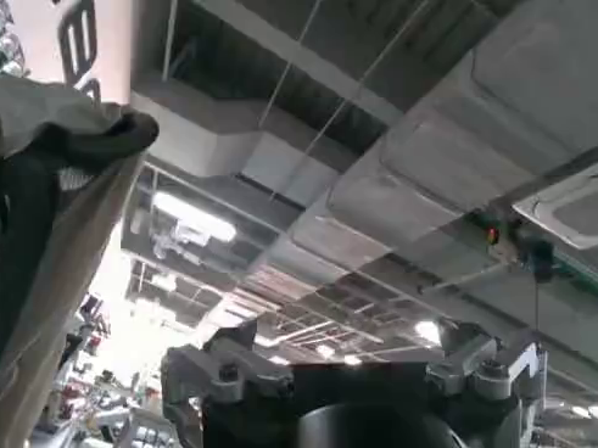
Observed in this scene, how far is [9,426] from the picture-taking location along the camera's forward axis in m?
0.441

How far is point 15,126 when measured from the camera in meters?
0.410

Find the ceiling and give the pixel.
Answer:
(545,146)

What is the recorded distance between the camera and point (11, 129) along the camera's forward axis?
40.7 cm

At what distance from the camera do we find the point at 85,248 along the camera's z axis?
495 mm

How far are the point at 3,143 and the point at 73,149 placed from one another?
7.1cm

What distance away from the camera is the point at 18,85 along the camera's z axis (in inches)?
17.06

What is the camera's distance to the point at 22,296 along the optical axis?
1.143 feet

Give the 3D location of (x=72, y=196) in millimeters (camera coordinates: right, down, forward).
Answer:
(-268, -32, 490)

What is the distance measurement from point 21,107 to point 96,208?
0.138 meters

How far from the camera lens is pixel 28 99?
42.7 centimetres

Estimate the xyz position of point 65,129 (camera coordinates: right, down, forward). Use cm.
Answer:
(-26.1, -10.5, 46.2)

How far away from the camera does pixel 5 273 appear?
34.8cm
